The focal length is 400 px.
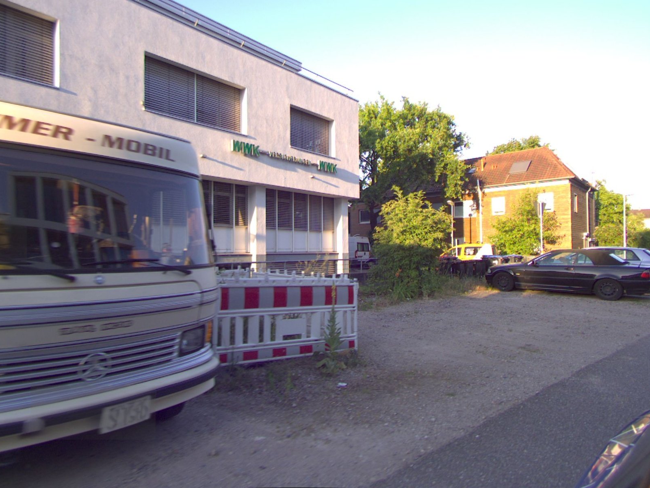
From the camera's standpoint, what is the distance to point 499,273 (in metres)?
13.5

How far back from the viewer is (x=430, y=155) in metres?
28.5

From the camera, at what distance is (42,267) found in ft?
8.44

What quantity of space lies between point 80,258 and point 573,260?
12979 millimetres

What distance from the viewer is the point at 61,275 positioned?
231cm

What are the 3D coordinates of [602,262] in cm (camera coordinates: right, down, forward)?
(770, 49, 1176)

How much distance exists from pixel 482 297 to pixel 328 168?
922cm

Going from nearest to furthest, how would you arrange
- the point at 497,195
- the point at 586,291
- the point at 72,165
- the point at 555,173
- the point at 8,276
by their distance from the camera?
the point at 8,276 < the point at 72,165 < the point at 586,291 < the point at 555,173 < the point at 497,195

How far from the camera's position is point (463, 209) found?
33301 mm

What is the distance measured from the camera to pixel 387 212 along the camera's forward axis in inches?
492

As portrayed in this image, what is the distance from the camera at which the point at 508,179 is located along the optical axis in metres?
30.9

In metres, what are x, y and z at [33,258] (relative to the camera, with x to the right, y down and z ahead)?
(-1.83, 0.08, 2.41)

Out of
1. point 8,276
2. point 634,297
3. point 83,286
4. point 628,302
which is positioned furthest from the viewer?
point 634,297

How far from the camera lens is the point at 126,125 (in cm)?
302

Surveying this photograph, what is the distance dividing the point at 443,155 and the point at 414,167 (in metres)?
2.26

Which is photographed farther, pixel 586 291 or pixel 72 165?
pixel 586 291

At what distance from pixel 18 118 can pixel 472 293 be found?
40.3 ft

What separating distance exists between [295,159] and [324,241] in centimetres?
458

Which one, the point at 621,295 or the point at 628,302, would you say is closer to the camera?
the point at 628,302

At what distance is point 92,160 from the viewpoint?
2.78 meters

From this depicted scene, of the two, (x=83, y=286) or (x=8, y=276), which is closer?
(x=8, y=276)

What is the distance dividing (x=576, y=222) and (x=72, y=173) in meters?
32.0

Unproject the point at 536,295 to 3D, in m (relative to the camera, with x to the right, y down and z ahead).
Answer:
(6.09, 1.43, 12.15)
